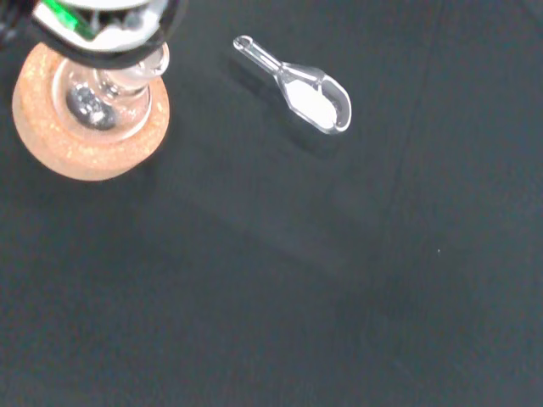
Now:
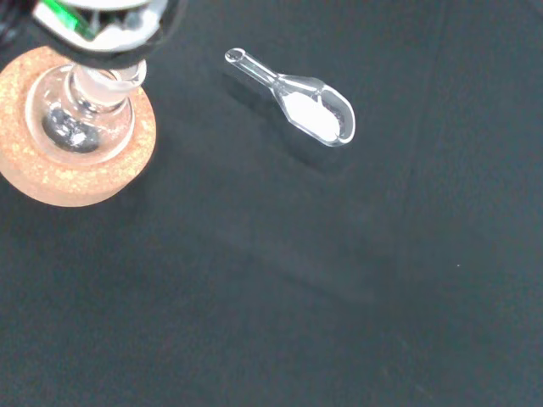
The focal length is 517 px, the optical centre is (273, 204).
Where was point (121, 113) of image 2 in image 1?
[141, 96]
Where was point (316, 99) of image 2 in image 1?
[316, 88]
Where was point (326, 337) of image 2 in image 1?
[316, 310]
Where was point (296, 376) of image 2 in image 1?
[288, 344]
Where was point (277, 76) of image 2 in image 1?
[281, 65]
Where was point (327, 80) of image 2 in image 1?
[327, 70]
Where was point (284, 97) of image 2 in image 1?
[286, 85]
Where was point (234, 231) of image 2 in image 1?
[236, 210]
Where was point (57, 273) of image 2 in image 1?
[74, 241]
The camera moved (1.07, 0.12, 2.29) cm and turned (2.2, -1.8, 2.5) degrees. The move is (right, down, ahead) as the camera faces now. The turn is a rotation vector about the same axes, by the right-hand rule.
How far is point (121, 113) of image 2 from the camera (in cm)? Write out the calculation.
In image 1: (141, 96)
Lens distortion: small
Without the rotation = (141, 96) rotated by (-2.2, 1.8, -2.5) degrees = (155, 123)
Parallax in x = 155 - 121 = 34 px
Pixels from centre = 155 - 273 = -118 px
Depth = (focal length · move right - pixels from centre · move ahead) / parallax = (517 · 1.07 - (-118) · 2.29) / 34 = (553.19 - (-270.22)) / 34 = 823.41 / 34 = 24.2 cm
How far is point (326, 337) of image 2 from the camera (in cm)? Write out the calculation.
In image 1: (316, 310)
Lens distortion: small
Without the rotation = (316, 310) rotated by (-2.2, 1.8, -2.5) degrees = (338, 329)
Parallax in x = 338 - 326 = 12 px
Pixels from centre = 338 - 273 = 65 px
Depth = (focal length · move right - pixels from centre · move ahead) / parallax = (517 · 1.07 - 65 · 2.29) / 12 = (553.19 - 148.85) / 12 = 404.34 / 12 = 33.7 cm
